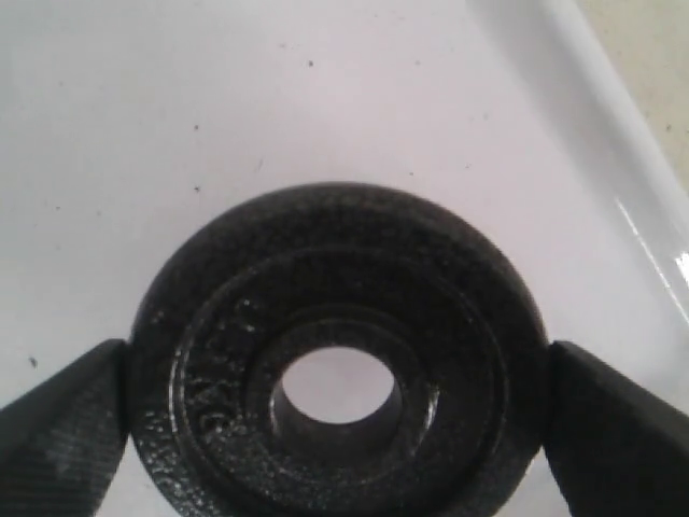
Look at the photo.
[INFO] nearer item, pixel (310, 497) vs pixel (258, 288): pixel (310, 497)
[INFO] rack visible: no
[INFO] distance from camera to pixel (647, 333): 17.3 cm
[INFO] depth reading for the black plate at (215, 355): 10.8 cm
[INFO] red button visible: no
